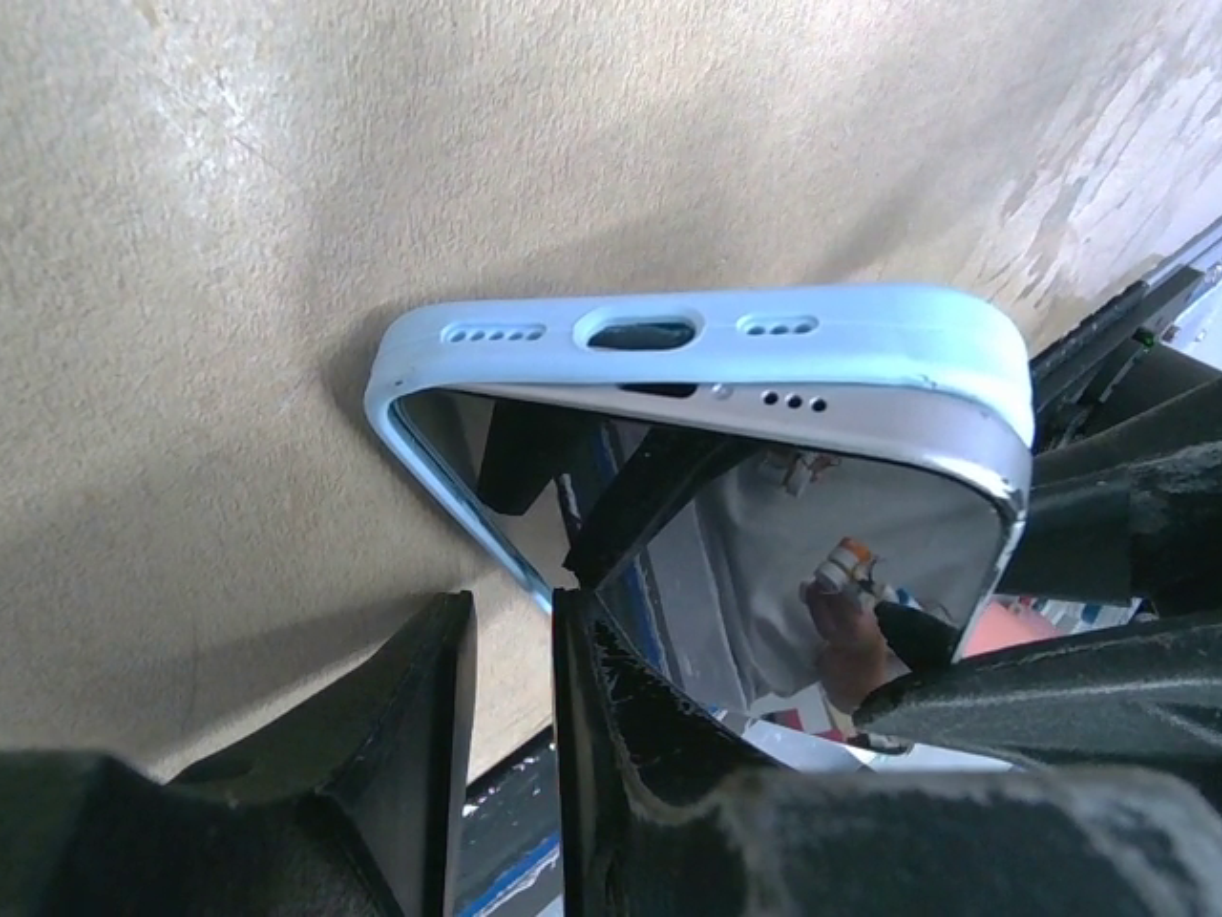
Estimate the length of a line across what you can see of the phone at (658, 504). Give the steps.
True span ≈ 7.8 cm
Endpoints: (453, 514), (1027, 487)
Span in pixels = √((1027 - 453)² + (514 - 487)²) = 575 px
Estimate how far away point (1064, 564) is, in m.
0.146
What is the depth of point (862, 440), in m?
0.090
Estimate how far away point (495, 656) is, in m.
0.177
